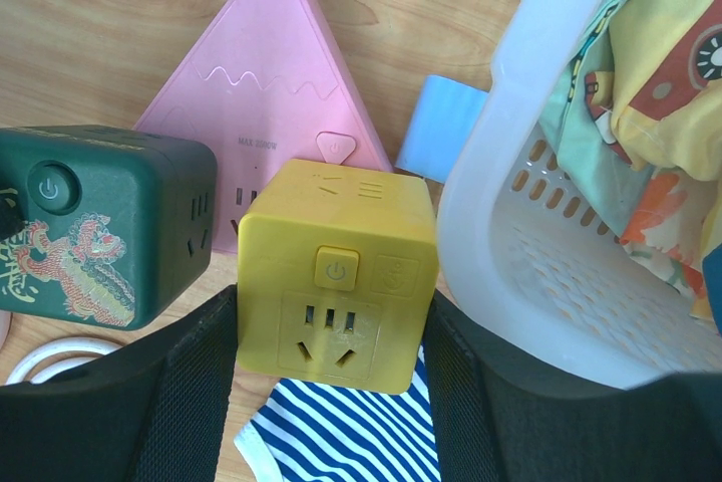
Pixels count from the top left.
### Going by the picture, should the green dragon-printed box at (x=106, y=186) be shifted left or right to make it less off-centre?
right

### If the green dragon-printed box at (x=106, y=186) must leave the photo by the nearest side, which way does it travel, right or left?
left

